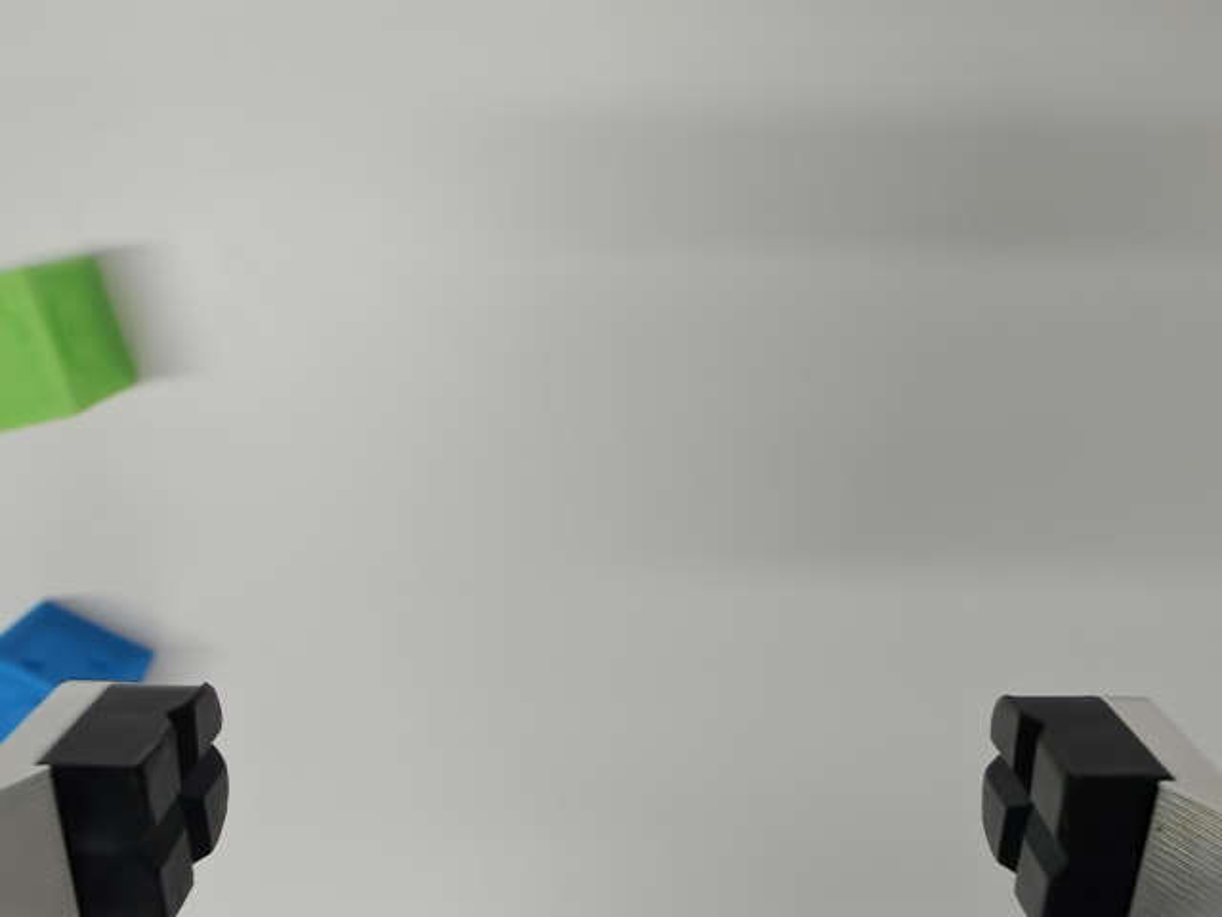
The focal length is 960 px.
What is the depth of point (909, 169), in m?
0.392
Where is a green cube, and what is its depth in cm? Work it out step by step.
Pixel: (65, 358)
Endpoints: (42, 264), (71, 414)
Span in pixels = sqrt((71 - 42)^2 + (414 - 264)^2) = 153 px
Real span ≈ 5.6 cm
Distance from the camera = focal length * real span / span in pixels = 960 * 5.6 / 153 = 35.1 cm
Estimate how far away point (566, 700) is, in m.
0.455
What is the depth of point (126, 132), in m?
0.377
